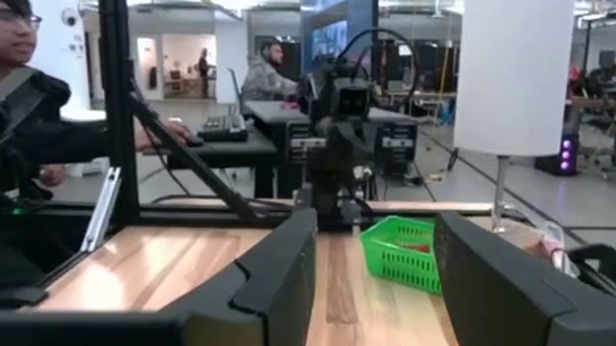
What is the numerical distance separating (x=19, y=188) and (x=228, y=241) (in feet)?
1.389

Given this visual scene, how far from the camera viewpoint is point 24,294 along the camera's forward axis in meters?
0.545

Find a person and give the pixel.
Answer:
(1, 41)

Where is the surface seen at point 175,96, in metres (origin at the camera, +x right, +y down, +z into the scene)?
(-1.592, -0.930, 5.275)

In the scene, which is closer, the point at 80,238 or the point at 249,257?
the point at 249,257

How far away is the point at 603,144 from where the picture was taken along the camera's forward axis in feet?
15.953

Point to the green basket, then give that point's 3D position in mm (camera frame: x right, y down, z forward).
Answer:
(404, 250), at (129, 102, 563)

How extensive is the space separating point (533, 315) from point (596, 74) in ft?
18.760

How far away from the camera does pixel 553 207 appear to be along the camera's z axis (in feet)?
11.743

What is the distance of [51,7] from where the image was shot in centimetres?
373.1

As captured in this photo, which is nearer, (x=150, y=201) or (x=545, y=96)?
(x=545, y=96)

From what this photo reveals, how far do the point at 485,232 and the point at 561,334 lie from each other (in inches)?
1.42

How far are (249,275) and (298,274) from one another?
1.1 cm

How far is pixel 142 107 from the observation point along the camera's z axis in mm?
750

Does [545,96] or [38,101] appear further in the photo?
[38,101]

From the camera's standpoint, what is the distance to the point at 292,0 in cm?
501.7

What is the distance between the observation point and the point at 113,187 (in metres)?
0.752

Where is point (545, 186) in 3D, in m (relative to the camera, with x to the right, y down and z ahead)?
(2.387, 0.133, 4.145)

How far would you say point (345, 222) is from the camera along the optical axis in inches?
30.21
